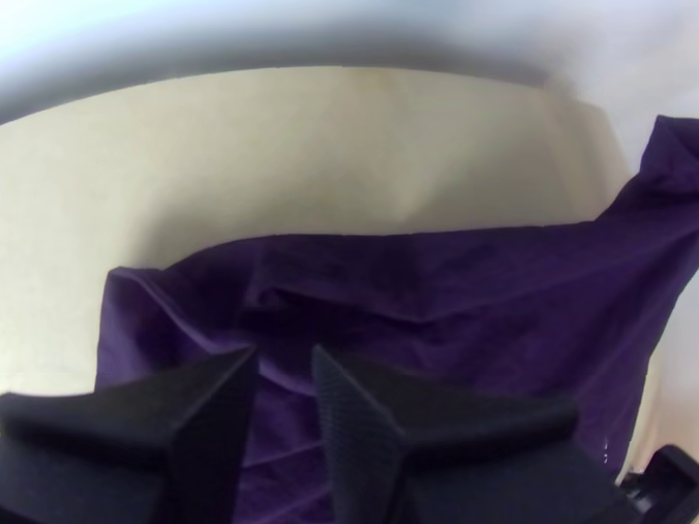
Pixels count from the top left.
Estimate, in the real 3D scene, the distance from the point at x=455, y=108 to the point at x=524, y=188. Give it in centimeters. Approximately 10.0 cm.
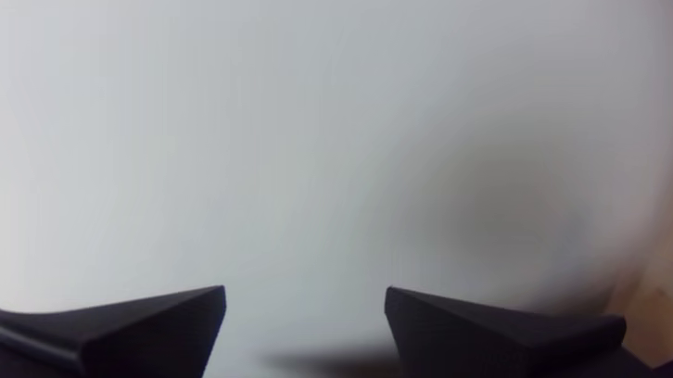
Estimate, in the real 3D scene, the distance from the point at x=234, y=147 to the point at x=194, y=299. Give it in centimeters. Approximately 16.7 cm.
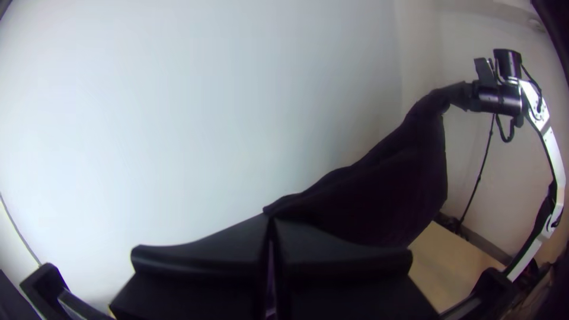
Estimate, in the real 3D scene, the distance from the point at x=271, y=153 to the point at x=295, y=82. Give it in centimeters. Approximately 23.0 cm.
